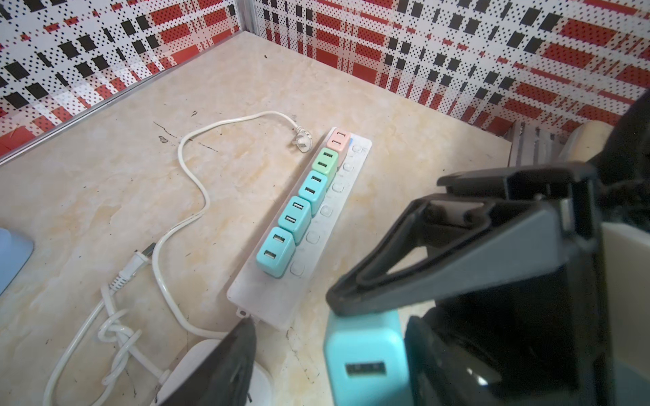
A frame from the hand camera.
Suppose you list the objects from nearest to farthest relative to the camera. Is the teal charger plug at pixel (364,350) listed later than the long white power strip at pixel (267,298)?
no
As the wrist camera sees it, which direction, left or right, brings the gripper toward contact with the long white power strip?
left
